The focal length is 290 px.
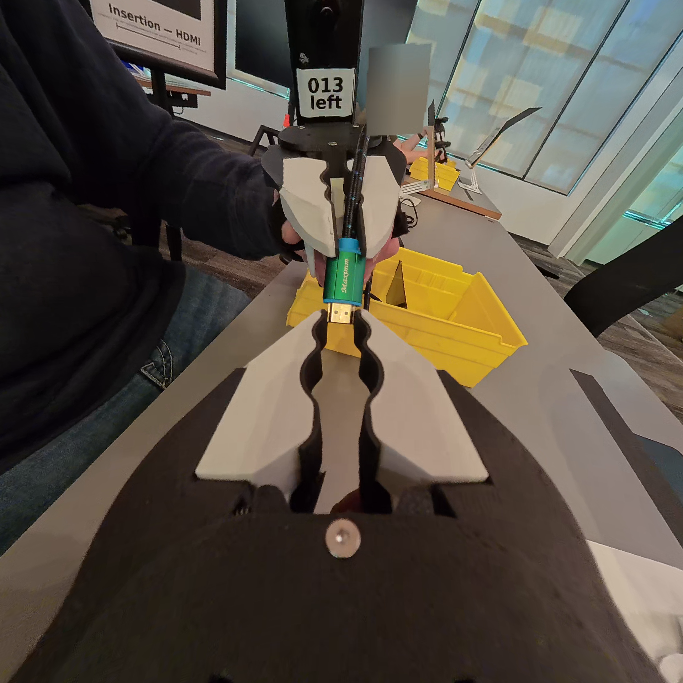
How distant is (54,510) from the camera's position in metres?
0.200

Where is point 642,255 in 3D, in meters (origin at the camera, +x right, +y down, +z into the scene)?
(1.090, -0.312, 1.037)

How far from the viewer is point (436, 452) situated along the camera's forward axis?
2.70 inches

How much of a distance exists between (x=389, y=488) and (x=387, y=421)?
0.017 m

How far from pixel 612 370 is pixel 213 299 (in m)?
0.766

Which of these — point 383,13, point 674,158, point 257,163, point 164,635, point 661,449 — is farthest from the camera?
point 674,158

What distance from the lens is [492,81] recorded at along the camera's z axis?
3.792 metres

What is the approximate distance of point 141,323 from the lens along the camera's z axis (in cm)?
32.4

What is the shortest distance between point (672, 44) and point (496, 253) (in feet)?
16.478

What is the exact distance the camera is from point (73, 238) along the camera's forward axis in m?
0.252

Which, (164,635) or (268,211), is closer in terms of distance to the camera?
(164,635)

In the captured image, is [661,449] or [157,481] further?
[661,449]

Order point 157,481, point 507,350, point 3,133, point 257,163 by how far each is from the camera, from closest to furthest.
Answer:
point 157,481 < point 3,133 < point 257,163 < point 507,350

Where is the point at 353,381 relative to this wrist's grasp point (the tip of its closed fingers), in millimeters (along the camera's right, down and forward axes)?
(15, 67, 219)

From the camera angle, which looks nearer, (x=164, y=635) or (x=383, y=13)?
(x=164, y=635)

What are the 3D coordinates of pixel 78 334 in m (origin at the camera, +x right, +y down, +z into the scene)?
(-0.233, -0.006, 0.254)

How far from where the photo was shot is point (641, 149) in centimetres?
356.6

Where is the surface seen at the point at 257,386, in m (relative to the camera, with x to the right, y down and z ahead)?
(-0.026, 0.014, 0.087)

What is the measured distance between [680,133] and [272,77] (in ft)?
15.703

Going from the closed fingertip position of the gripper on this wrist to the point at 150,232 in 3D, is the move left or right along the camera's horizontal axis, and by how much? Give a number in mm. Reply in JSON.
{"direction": "left", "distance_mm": 300}

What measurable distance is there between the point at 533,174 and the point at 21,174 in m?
5.614

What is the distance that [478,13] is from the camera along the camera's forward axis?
347.5cm

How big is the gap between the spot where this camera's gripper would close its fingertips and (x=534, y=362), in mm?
519

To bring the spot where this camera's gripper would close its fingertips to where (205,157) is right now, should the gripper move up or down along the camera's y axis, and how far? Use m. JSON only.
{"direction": "up", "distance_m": 0.184}

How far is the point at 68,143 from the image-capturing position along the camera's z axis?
10.77 inches

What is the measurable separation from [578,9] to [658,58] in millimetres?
1119

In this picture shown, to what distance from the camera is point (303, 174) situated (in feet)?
0.539
